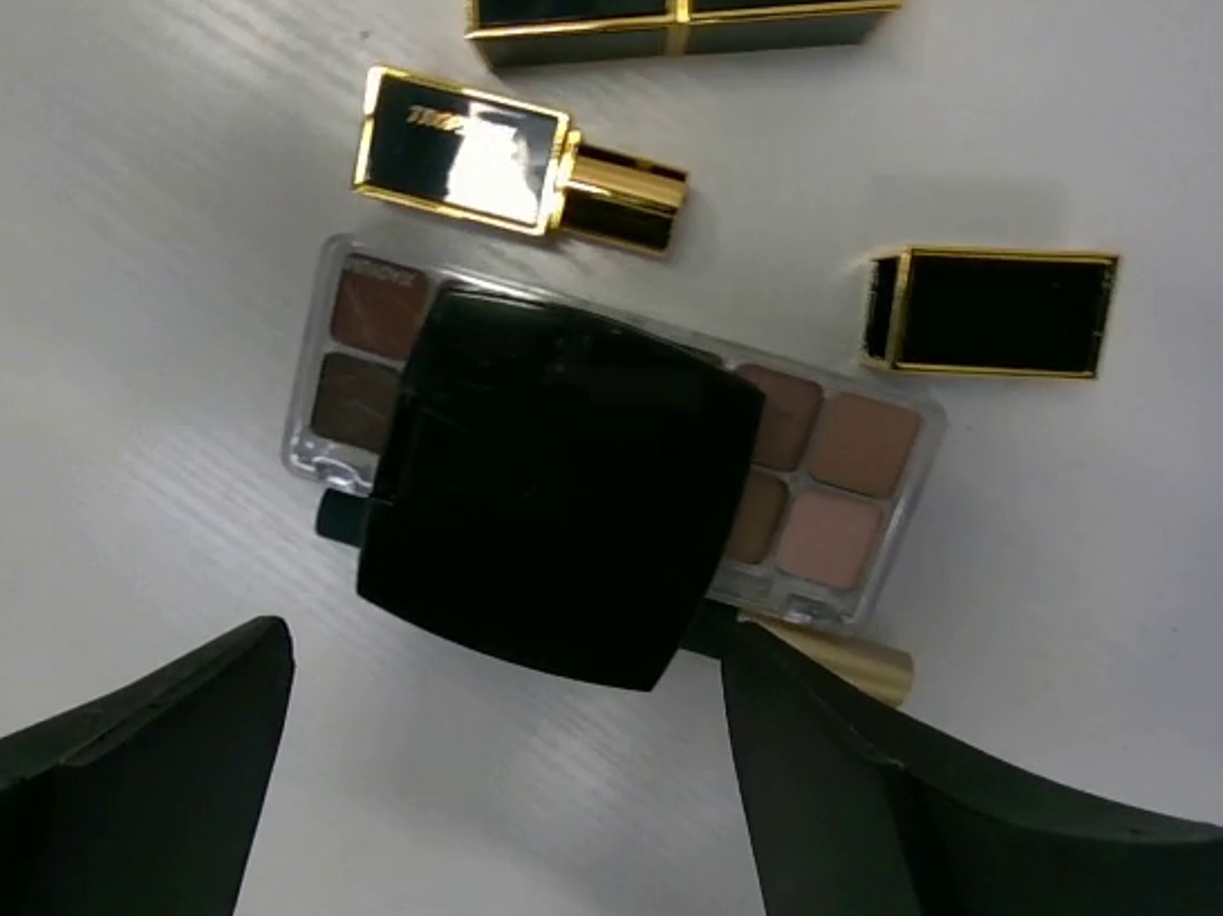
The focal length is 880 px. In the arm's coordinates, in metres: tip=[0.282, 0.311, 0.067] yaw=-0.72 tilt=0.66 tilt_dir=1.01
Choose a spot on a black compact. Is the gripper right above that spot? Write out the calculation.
Black compact: at (552, 478)
Where the gripper would land: (521, 601)
Gap right in the image ~ 0.007 m
Gap up in the image ~ 0.024 m
Image right, in the arm's axes = (cos(yaw), sin(yaw)) = (cos(-0.72), sin(-0.72)) = (0.752, -0.659)
Image up, in the arm's axes = (-sin(yaw), cos(yaw)) = (0.659, 0.752)
Move = gap right * image right + gap up * image up = 0.007 * (0.752, -0.659) + 0.024 * (0.659, 0.752) = (0.021, 0.013) m
New position = tip + move = (0.282, 0.311) + (0.021, 0.013) = (0.303, 0.324) m
Length of the move = sqrt(0.021**2 + 0.013**2) = 0.025 m
Lined up (within 0.02 m)? 0.025 >= 0.02, so no
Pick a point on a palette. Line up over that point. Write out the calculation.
Palette: at (836, 484)
Where the gripper would land: (521, 601)
Gap right in the image ~ 0.064 m
Gap up in the image ~ 0.020 m
Image right, in the arm's axes = (cos(yaw), sin(yaw)) = (cos(-0.72), sin(-0.72)) = (0.752, -0.659)
Image up, in the arm's axes = (-sin(yaw), cos(yaw)) = (0.659, 0.752)
Move = gap right * image right + gap up * image up = 0.064 * (0.752, -0.659) + 0.020 * (0.659, 0.752) = (0.061, -0.027) m
New position = tip + move = (0.282, 0.311) + (0.061, -0.027) = (0.343, 0.284) m
Length of the move = sqrt(0.061**2 + (-0.027)**2) = 0.067 m
Lined up before moving (within 0.02 m)? 0.067 >= 0.02, so no
